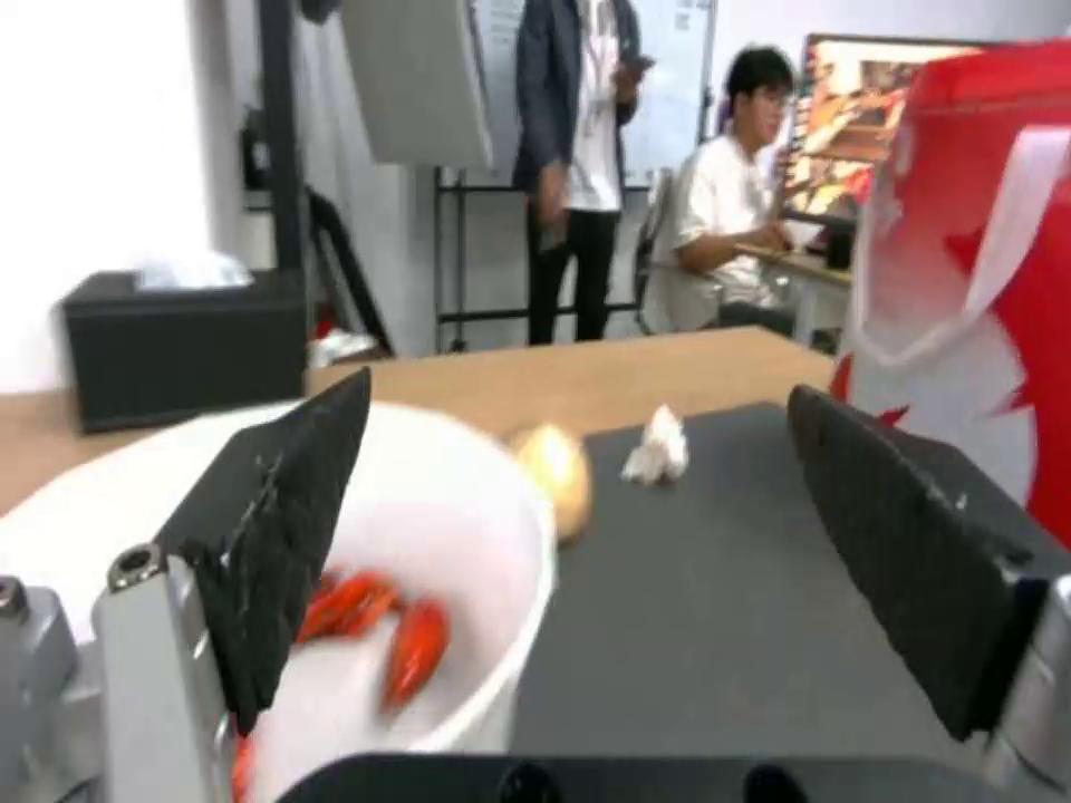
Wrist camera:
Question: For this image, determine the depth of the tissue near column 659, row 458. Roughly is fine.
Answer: Maybe 47 cm.

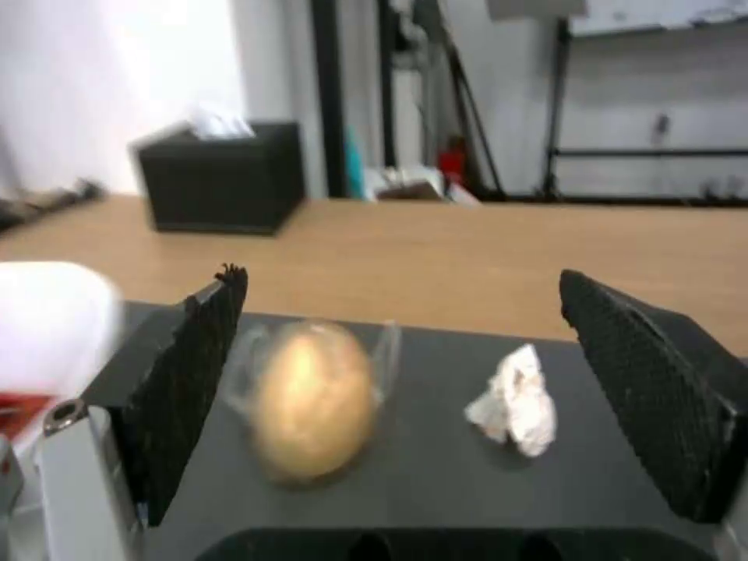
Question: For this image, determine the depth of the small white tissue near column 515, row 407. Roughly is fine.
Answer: Maybe 23 cm.

